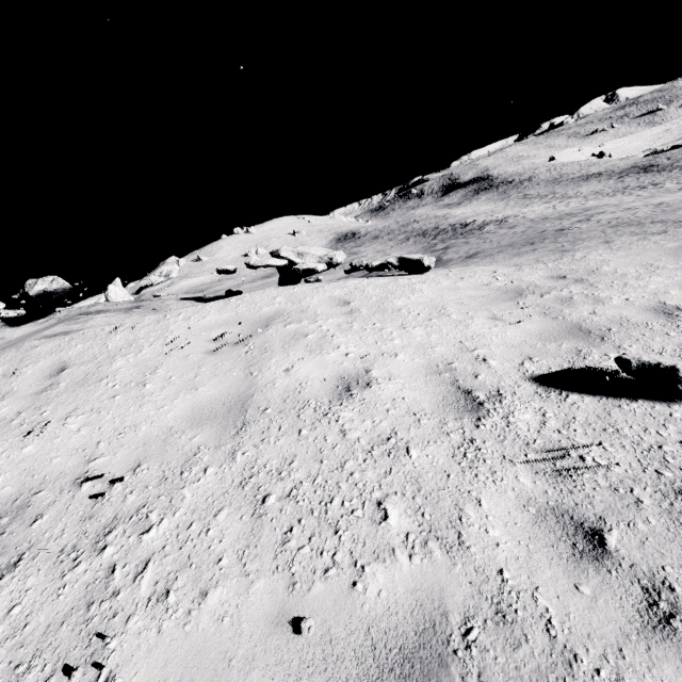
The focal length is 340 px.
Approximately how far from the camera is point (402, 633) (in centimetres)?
165

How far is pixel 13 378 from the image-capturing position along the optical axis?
4703mm

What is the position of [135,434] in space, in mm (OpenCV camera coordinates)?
(-2097, 953, 3486)

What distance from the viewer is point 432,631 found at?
5.36 feet

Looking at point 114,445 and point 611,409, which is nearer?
point 611,409

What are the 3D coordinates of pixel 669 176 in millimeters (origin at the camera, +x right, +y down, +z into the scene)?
(48263, -24171, 50062)

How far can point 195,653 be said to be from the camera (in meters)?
1.78

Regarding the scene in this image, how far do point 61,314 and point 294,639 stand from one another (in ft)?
33.0

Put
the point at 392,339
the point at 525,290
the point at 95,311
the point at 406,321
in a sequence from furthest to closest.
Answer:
the point at 95,311, the point at 525,290, the point at 406,321, the point at 392,339

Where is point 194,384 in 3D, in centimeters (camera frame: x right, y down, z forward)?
(-173, 51, 403)

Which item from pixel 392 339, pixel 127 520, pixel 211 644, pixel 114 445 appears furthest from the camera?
pixel 392 339

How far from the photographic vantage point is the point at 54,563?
244cm

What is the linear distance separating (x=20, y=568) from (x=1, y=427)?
2.17 metres

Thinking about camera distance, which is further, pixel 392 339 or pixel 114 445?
pixel 392 339

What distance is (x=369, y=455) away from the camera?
8.61ft

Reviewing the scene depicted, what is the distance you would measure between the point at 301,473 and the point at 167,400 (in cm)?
214

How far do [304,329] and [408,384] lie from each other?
1.77 m

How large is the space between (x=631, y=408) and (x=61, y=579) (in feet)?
14.8

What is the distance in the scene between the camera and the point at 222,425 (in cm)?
328

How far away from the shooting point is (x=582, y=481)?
2326 millimetres

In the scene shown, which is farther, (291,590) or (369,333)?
(369,333)

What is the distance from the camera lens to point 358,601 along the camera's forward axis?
1806mm

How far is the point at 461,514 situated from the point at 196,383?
3165 millimetres
